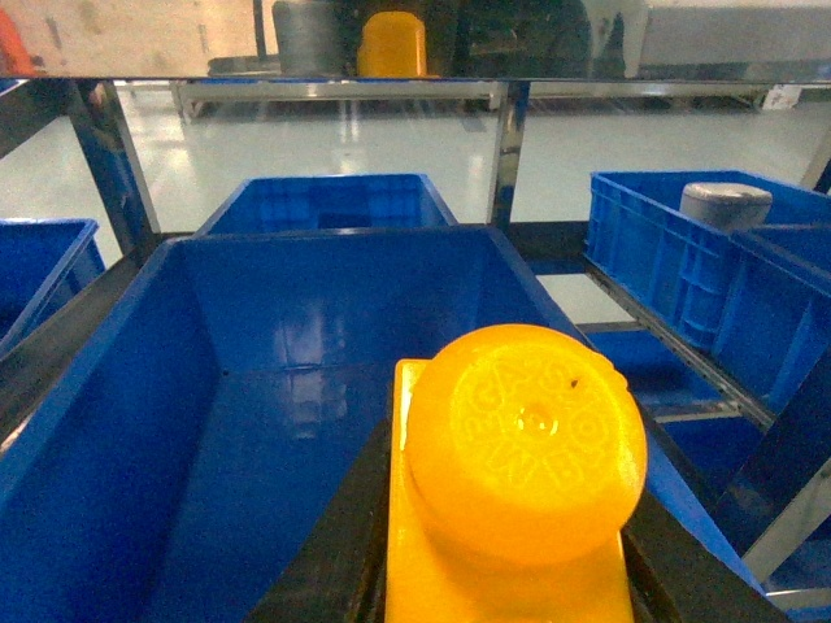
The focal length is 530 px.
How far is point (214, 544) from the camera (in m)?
0.43
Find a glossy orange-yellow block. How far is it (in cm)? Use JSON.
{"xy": [517, 476], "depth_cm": 6.1}
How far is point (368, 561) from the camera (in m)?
0.06
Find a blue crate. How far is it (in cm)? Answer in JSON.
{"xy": [269, 204], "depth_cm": 95.2}
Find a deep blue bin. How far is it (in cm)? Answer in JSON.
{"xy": [172, 474], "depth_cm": 45.5}
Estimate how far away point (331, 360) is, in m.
0.63
